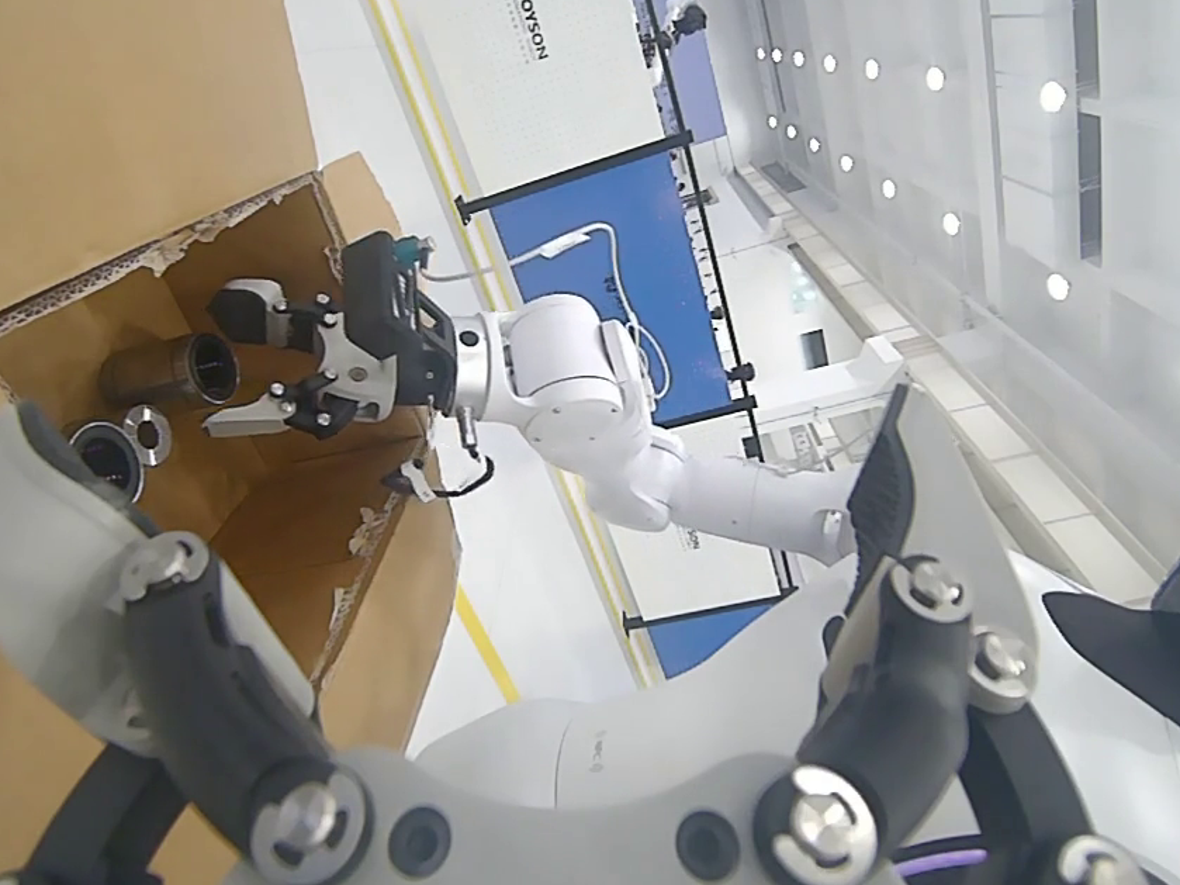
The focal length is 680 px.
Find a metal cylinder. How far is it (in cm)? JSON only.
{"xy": [191, 369], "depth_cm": 42.3}
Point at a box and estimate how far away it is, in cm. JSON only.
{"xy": [97, 131], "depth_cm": 25.8}
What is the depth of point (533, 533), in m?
3.190
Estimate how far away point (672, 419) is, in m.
3.683
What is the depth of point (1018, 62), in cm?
543.1
